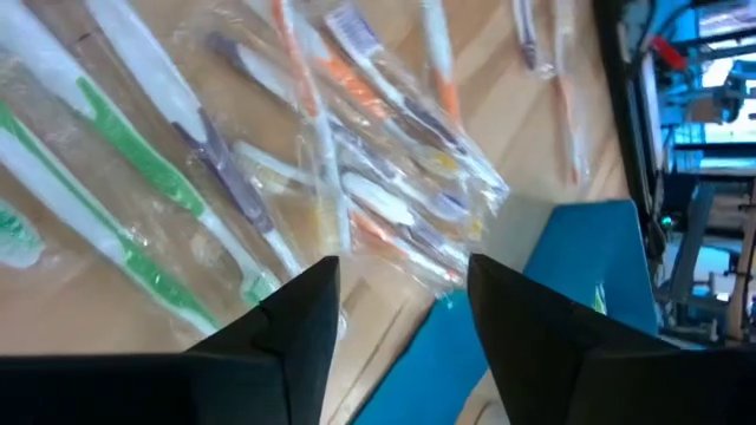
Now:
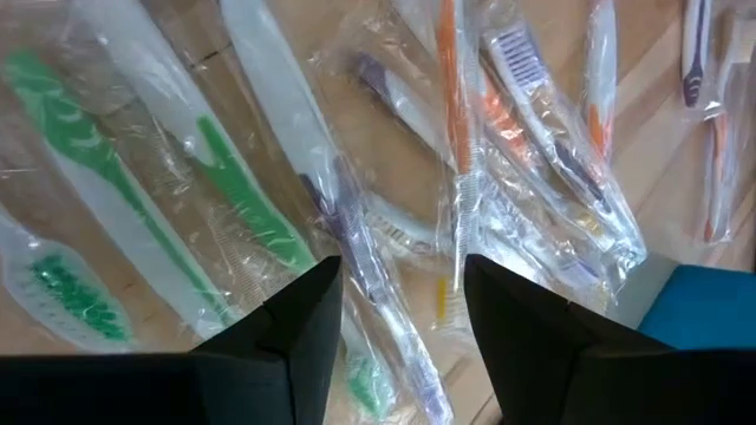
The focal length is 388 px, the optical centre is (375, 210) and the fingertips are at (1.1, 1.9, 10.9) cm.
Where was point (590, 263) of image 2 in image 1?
[458, 199]
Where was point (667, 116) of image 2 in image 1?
[513, 79]
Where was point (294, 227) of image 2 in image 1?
[175, 167]
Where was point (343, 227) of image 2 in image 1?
[213, 163]
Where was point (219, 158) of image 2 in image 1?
[98, 111]
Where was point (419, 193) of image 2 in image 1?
[282, 139]
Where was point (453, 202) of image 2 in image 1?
[308, 142]
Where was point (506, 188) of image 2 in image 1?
[363, 135]
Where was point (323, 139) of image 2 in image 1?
[186, 95]
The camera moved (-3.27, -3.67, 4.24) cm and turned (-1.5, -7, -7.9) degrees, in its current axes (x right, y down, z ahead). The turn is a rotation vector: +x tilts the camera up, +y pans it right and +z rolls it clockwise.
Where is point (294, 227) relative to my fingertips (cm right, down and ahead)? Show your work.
Same point in image 1: (175, 167)
Lens distortion: small
With the camera's turn undone = (175, 167) rotated by (1.5, 7, 7.9) degrees = (239, 137)
Disparity in y = 137 - 227 = -90 px
Pixels from centre = 137 - 210 = -73 px
Depth = (focal length · move down - pixels from centre · move ahead) / disparity = (388 · (-3.67) - (-73) · 4.24) / (-90) = (-1423.96 - (-309.52)) / (-90) = -1114.44 / (-90) = 12.4 cm
Right of the camera = (x - centre x) · depth / focal length = (294 - 375) · 12.4 / 388 = -2.6 cm
Down from the camera = (y - centre y) · depth / focal length = (227 - 210) · 12.4 / 388 = 0.5 cm
From the fingertips = (right, down, depth) - fingertips = (-2.6, 0.5, 12.4) - (1.1, 1.9, 10.9) = (-3.7, -1.4, 1.5) cm
Would the fingertips close on that exact spot? no
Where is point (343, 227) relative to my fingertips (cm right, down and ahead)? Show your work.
Same point in image 1: (213, 163)
Lens distortion: small
With the camera's turn undone = (213, 163) rotated by (1.5, 7, 7.9) degrees = (274, 137)
Disparity in y = 137 - 227 = -90 px
Pixels from centre = 137 - 210 = -73 px
Depth = (focal length · move down - pixels from centre · move ahead) / disparity = (388 · (-3.67) - (-73) · 4.24) / (-90) = (-1423.96 - (-309.52)) / (-90) = -1114.44 / (-90) = 12.4 cm
Right of the camera = (x - centre x) · depth / focal length = (343 - 375) · 12.4 / 388 = -1.0 cm
Down from the camera = (y - centre y) · depth / focal length = (227 - 210) · 12.4 / 388 = 0.5 cm
From the fingertips = (right, down, depth) - fingertips = (-1.0, 0.5, 12.4) - (1.1, 1.9, 10.9) = (-2.1, -1.4, 1.5) cm
Would the fingertips close on that exact spot? no
